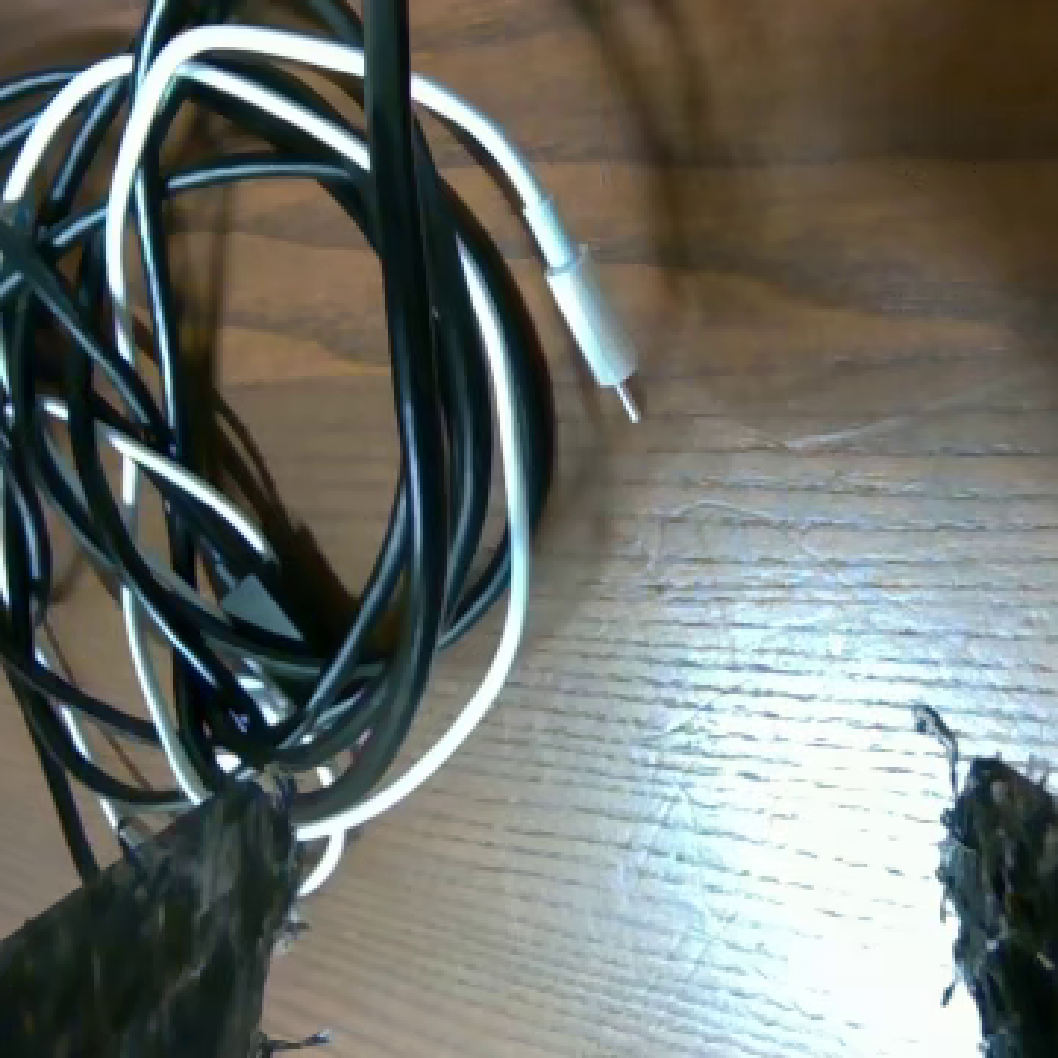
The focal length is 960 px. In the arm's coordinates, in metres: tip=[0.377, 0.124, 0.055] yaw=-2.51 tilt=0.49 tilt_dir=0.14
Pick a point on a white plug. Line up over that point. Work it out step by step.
White plug: at (592, 327)
Where the gripper would land: (769, 667)
Error right in the picture ≈ -0.030 m
Error up in the picture ≈ 0.053 m
Picture right, in the arm's axes = (cos(yaw), sin(yaw)) = (cos(-2.51), sin(-2.51)) = (-0.807, -0.590)
Picture up, in the arm's axes = (-sin(yaw), cos(yaw)) = (0.590, -0.807)
Move = error right × picture right + error up × picture up = -0.030 × (-0.807, -0.590) + 0.053 × (0.590, -0.807) = (0.055, -0.025) m
Target = tip + move = (0.377, 0.124) + (0.055, -0.025) = (0.432, 0.099) m
Distance to move = √(0.055² + (-0.025)²) = 0.060 m
Lined up already (within 0.02 m)? 0.060 ≥ 0.02, so no
